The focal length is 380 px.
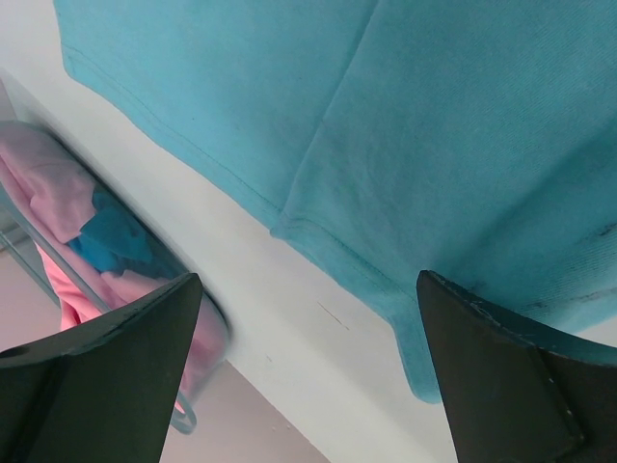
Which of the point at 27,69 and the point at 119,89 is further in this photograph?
the point at 27,69

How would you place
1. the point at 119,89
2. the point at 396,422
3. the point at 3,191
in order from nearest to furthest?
the point at 119,89, the point at 396,422, the point at 3,191

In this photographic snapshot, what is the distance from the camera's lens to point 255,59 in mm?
156

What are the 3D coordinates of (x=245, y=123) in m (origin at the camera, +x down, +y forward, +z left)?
(-0.054, 0.183, 0.032)

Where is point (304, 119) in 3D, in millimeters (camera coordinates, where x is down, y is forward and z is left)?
(-49, 158, 3)

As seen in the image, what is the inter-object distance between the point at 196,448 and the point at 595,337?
45.8 centimetres

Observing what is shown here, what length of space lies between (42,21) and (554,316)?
33.0 cm

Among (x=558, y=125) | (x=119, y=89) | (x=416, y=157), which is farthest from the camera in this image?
(x=119, y=89)

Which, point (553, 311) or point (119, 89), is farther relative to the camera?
point (119, 89)

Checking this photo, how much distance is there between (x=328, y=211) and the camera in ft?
0.591

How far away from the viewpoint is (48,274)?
1.148 ft

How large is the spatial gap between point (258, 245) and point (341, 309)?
0.065 meters

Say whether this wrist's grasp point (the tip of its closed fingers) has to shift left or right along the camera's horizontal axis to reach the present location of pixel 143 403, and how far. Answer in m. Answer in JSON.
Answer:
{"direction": "left", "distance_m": 0.043}

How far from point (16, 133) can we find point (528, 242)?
395 mm

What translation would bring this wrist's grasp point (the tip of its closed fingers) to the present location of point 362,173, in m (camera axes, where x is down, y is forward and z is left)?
(-0.042, 0.003, -0.022)

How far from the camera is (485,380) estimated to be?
93 mm

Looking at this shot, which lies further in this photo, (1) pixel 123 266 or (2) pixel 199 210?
(1) pixel 123 266

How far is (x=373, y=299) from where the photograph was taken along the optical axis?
186 mm

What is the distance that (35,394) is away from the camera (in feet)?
0.200

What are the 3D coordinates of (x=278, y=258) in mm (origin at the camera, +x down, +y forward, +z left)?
(14, 231, 21)

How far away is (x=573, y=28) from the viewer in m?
0.088

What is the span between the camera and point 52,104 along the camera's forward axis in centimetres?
31.7

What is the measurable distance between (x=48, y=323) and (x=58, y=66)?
340mm

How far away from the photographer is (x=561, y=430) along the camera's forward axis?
66mm

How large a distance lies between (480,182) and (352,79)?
0.186 feet

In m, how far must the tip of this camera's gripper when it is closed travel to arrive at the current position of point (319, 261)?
0.053

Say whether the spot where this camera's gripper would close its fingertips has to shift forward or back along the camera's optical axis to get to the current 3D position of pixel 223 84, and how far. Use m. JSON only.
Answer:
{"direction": "forward", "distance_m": 0.027}
